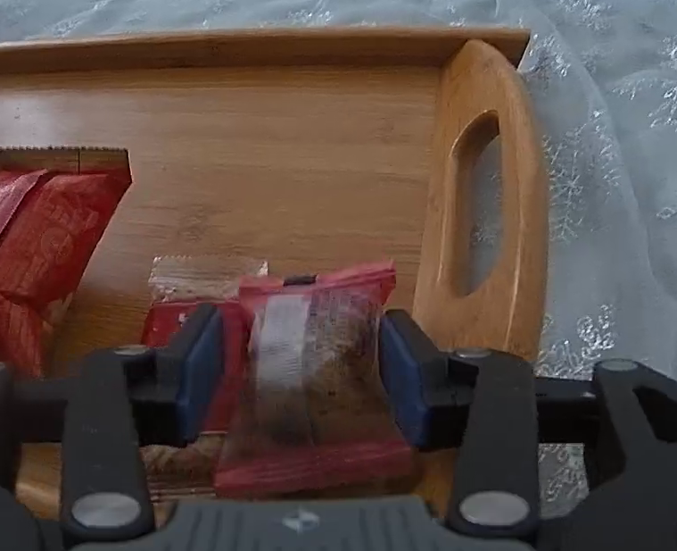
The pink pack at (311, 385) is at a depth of 15 centimeters.
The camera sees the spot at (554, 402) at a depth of 9 centimeters.
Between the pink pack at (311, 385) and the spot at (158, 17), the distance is 32 centimeters.
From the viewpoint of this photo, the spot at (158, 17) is 39 centimeters away.
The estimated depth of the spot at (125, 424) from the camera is 8 centimeters.
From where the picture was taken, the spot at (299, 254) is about 22 centimeters away.
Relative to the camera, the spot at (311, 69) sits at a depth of 31 centimeters.
